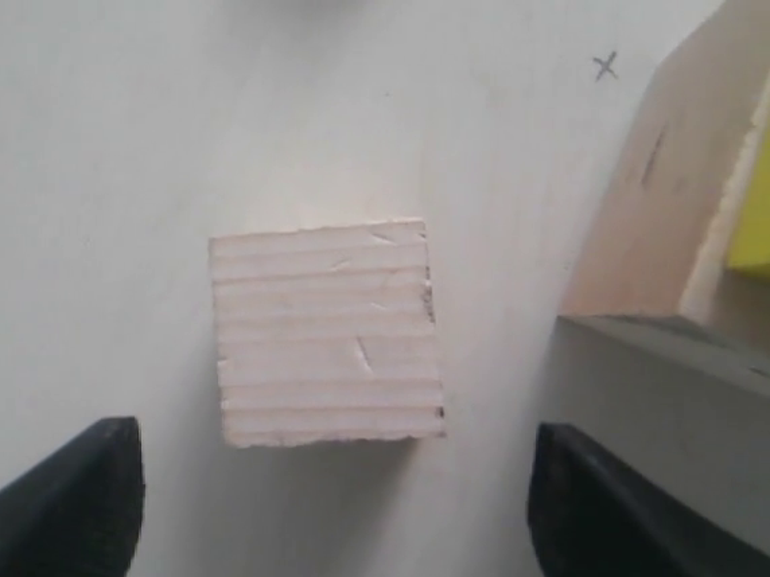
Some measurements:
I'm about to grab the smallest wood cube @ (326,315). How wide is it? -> 48 mm
